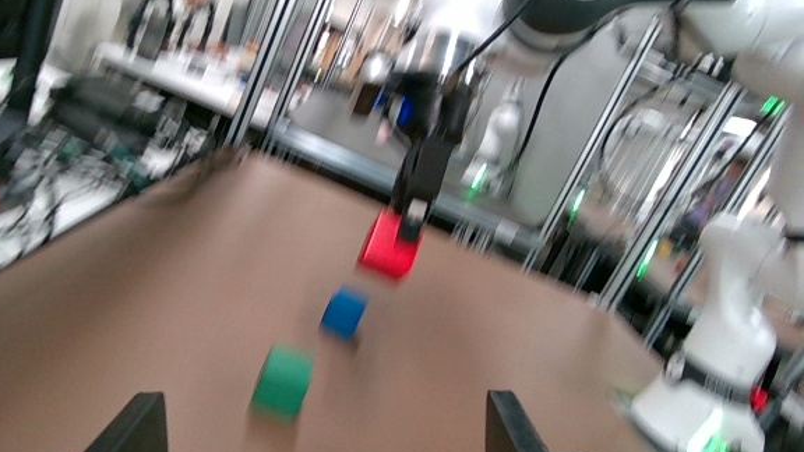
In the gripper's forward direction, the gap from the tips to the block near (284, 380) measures 40.3 cm.
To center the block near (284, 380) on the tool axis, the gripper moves 7.4 cm left and 16.9 cm down.
